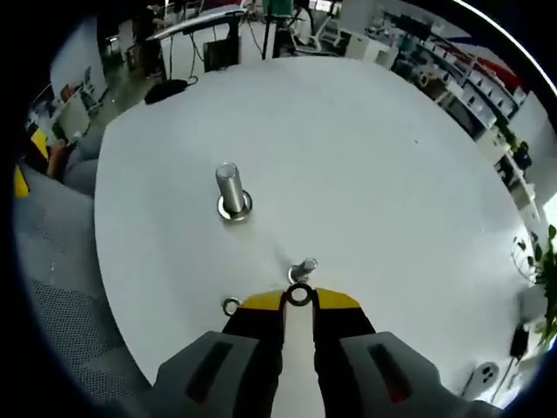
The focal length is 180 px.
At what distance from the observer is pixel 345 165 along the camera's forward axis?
0.806 ft

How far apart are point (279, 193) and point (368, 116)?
0.278m

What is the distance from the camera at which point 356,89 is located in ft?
1.308

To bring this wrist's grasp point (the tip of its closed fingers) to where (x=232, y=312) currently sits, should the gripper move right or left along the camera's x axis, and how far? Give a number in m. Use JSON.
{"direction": "left", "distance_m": 0.065}

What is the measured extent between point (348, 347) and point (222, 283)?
139 millimetres

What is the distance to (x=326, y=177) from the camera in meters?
0.231

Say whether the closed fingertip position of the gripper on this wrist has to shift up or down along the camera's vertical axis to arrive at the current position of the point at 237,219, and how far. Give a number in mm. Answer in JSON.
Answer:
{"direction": "up", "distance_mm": 45}

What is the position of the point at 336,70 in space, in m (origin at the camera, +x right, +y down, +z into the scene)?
(0.146, -0.454, 0.462)

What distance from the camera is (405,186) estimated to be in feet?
0.808

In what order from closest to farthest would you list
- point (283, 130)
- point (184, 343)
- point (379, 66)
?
point (184, 343) < point (283, 130) < point (379, 66)

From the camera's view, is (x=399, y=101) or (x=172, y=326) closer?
(x=172, y=326)

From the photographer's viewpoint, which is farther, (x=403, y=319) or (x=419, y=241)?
(x=419, y=241)

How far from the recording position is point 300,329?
0.144 meters

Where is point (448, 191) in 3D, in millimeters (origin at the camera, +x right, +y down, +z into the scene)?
(313, -36, 266)

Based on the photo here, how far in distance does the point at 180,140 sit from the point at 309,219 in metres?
0.228

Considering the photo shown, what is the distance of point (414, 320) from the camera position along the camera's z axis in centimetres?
15.3

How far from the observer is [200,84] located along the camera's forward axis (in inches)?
13.01

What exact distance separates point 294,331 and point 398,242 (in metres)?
0.159

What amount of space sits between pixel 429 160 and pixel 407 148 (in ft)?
0.204

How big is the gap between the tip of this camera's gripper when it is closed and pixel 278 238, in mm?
68

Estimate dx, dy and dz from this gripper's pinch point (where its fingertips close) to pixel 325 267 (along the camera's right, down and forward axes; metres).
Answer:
(0.023, 0.003, 0.049)

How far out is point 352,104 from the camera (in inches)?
13.48

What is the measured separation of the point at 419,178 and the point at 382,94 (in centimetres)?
33.3

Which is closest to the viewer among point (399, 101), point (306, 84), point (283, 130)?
point (283, 130)

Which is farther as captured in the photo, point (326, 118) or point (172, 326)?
point (326, 118)

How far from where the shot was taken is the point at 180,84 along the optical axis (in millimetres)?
304

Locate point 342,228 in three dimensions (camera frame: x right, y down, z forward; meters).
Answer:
(0.057, 0.021, 0.199)
